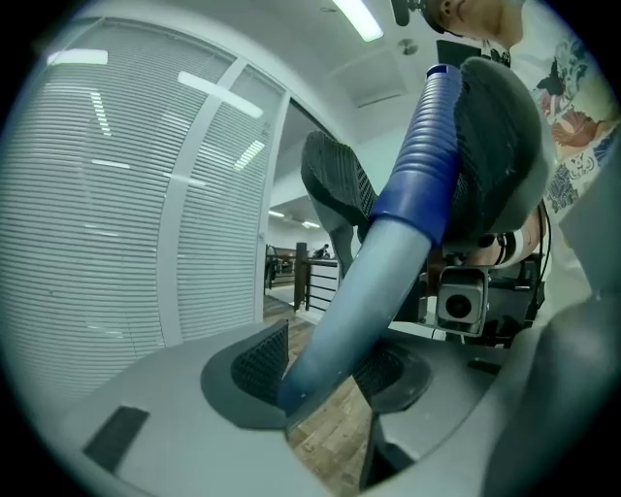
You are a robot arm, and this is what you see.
(1) What's the camera-distance offset of the point at (283, 149) beyond the point at (271, 117)?
A. 4.16 metres
B. 2.32 metres
C. 7.45 metres
D. 13.34 metres
Solution: B. 2.32 metres
(2) Can you tell me which is farther away, the point at (238, 246) or the point at (310, 221)?
A. the point at (310, 221)
B. the point at (238, 246)
Solution: A. the point at (310, 221)
(3) How far from the camera would you say the point at (221, 241) is?
A. 1.10 metres
B. 0.66 metres
Solution: B. 0.66 metres
(4) Give me the direct distance from the point at (272, 270) to the point at (310, 221).
A. 0.96 metres
B. 1.83 metres
Solution: B. 1.83 metres
(5) I'd like the distance from the camera to the point at (368, 128).
A. 1.41 metres
B. 2.58 metres
C. 0.77 metres
Solution: A. 1.41 metres
(6) Tell me the distance from the viewpoint to the point at (272, 270).
A. 4.18 metres
B. 8.14 metres
Solution: A. 4.18 metres
